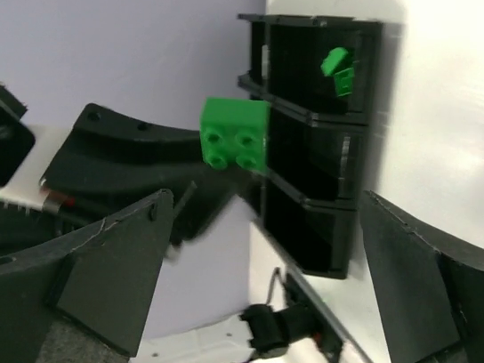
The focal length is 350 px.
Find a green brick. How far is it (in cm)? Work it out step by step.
Pixel: (233, 124)
Opposite edges: (200, 132), (265, 136)
Span in pixels = √((265 − 200)² + (136 − 132)²) = 65 px
Real span ≈ 3.2 cm
Distance = focal length × real span / span in pixels = 350 × 3.2 / 65 = 17.2 cm
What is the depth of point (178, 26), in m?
0.671
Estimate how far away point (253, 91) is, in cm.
59.7
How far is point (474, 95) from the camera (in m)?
0.329
